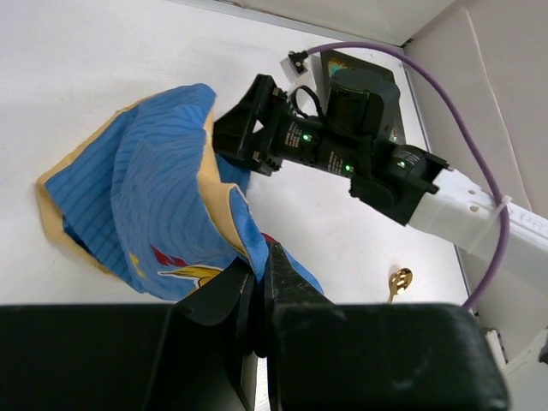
### I want to know how far point (256, 92) is from the camera.
0.382 metres

### Can you tell me whether point (303, 190) or point (521, 259) is closer to the camera?
point (521, 259)

### Straight-line distance, point (414, 276) to point (303, 190)?
0.304 metres

### I need to know: is point (176, 313) nearer the camera than point (199, 80) is? Answer yes or no.
yes

### I'd like the distance from the camera to point (414, 276).
0.669 metres

### Find the depth of point (113, 110).
0.428 metres

